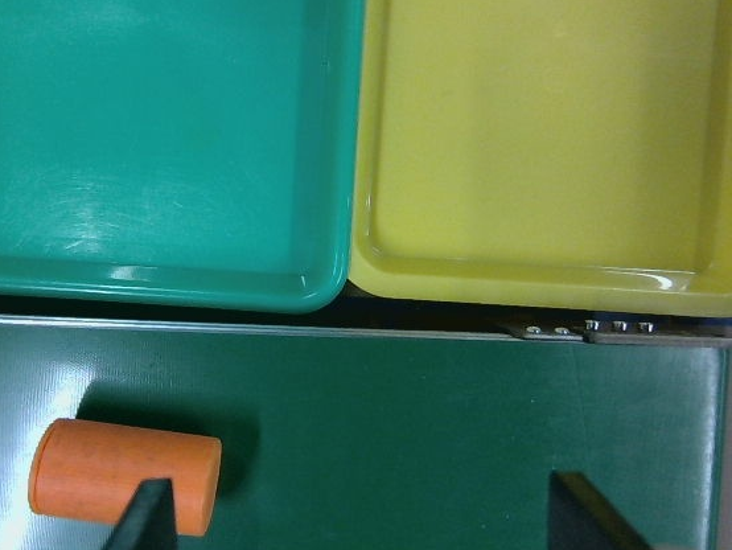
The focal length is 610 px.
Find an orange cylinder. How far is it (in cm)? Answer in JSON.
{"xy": [90, 466], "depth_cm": 28.5}
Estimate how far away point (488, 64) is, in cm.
37.2
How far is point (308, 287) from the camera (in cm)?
35.2
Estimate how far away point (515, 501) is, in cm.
31.9
